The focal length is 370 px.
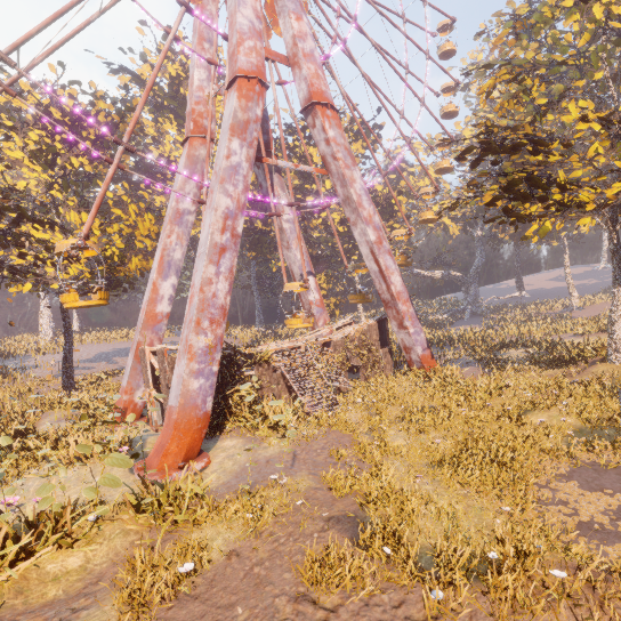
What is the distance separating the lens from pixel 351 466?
10931 millimetres

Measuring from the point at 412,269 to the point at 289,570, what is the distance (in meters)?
61.5

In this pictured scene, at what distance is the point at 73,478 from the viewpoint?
12.3m

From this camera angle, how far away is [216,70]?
72.1 ft

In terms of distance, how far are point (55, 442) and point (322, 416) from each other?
1107cm

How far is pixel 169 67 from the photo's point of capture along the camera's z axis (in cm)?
4485

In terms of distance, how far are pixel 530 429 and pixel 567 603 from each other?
8.13 meters

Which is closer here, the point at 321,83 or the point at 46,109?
the point at 321,83

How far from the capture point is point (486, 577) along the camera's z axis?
557 centimetres

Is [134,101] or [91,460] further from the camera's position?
[134,101]

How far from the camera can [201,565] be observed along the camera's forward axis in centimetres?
684

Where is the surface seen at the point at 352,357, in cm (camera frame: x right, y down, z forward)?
(244, 281, 2115)

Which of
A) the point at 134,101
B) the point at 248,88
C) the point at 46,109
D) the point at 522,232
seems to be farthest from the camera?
the point at 522,232

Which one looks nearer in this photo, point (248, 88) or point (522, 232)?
point (248, 88)

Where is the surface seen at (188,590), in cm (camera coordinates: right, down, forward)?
(-218, 504, 635)

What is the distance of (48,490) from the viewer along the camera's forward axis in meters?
7.65

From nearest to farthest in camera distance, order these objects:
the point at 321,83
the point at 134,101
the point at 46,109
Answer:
the point at 321,83
the point at 46,109
the point at 134,101

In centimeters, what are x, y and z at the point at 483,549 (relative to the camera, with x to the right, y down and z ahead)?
(303, 420, 616)

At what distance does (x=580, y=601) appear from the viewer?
519 cm

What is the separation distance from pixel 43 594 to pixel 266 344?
1553cm

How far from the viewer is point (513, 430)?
1244cm

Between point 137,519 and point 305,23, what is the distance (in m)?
22.9

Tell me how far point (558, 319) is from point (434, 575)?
45038mm
